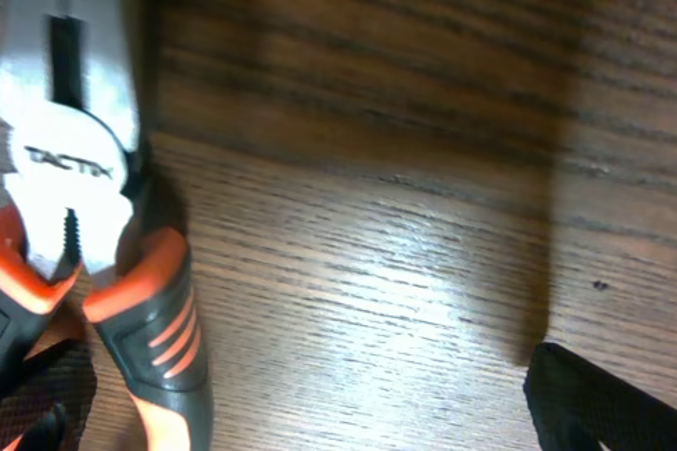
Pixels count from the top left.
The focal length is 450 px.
- end effector line-up move for the pliers @ (80, 220): left by 3 centimeters and up by 4 centimeters
- lens-to-pliers @ (80, 220) distance: 7 centimeters
